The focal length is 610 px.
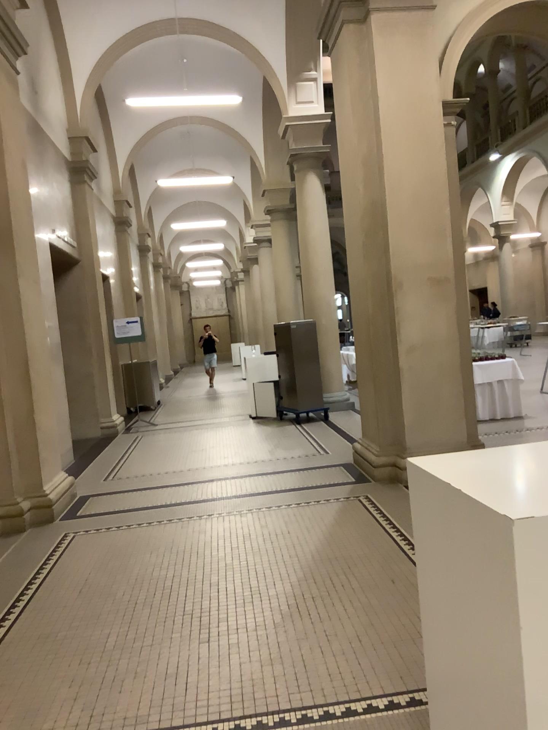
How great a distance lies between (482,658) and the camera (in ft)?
4.43

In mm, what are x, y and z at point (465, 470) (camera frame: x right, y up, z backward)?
(475, -269, -1529)

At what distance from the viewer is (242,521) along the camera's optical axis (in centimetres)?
444

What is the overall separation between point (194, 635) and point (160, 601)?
1.52ft

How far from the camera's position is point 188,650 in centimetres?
272

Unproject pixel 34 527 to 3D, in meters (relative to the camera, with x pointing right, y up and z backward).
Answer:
(-1.93, -1.32, -4.90)

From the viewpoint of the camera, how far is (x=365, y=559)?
358 cm

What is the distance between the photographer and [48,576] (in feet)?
12.4

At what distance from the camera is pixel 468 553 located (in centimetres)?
137

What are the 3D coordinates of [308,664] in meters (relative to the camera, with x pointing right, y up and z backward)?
(0.14, -1.25, -2.53)

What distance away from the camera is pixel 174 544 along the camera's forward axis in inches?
161

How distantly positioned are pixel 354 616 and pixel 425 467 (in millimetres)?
1567

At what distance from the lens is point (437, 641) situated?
1628 millimetres

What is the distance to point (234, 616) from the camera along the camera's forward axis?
3.00 metres

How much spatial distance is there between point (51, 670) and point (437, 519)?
203 centimetres
